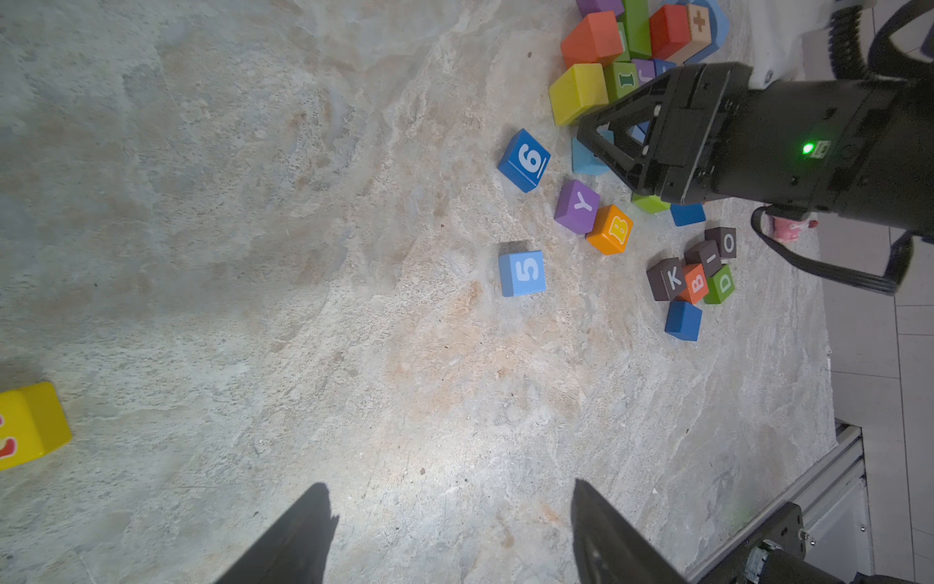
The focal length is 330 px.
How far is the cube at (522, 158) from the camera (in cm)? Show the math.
True size ≈ 3.3 cm
Endpoints: (507, 145), (541, 176)
Size in pixels = sqrt((541 - 507)^2 + (176 - 145)^2) = 46 px
Distance from the camera = focal length * true size / size in pixels = 330 * 3.3 / 46 = 23.7 cm
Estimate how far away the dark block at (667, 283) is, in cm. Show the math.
True size ≈ 3.6 cm
Endpoints: (661, 261), (672, 299)
Size in pixels = sqrt((672 - 661)^2 + (299 - 261)^2) = 40 px
Distance from the camera = focal length * true size / size in pixels = 330 * 3.6 / 40 = 29.7 cm
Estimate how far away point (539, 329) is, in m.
0.26
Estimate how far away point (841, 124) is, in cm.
16.5
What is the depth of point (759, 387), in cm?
40.0
